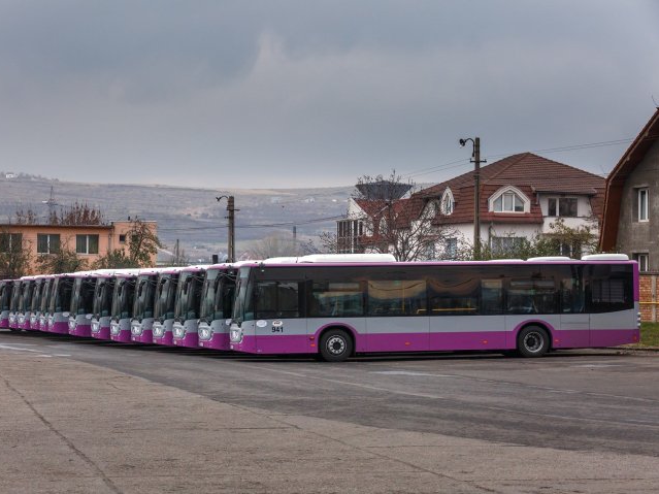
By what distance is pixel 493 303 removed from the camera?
35.2 m

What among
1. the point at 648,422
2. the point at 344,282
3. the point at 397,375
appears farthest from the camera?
the point at 344,282

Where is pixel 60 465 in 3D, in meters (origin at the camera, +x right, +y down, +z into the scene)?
(-2.62, 2.13, 12.63)

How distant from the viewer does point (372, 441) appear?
14.9m

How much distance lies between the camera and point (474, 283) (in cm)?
3517

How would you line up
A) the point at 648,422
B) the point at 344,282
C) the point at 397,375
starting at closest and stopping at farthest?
the point at 648,422 < the point at 397,375 < the point at 344,282

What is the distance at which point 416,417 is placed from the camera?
58.7ft

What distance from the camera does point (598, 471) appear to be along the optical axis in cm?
1245

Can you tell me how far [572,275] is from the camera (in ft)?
119

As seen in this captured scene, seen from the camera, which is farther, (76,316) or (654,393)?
(76,316)

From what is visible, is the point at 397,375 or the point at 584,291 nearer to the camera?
the point at 397,375

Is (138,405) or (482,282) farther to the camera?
(482,282)

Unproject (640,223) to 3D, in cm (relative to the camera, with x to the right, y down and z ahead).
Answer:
(1379, -105, 5766)

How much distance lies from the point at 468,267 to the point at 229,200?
3960 centimetres

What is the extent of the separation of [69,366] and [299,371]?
5.27 metres

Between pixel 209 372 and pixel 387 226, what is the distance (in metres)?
49.2

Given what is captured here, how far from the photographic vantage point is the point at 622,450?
1412 centimetres

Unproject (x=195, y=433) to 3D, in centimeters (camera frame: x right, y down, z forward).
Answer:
(-161, 225, 1561)

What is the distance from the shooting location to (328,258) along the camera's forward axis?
113 ft

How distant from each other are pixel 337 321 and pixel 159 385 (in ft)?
34.9

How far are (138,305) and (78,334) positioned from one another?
32.0ft

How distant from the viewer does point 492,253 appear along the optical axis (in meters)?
52.9

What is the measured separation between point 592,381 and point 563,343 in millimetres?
10170
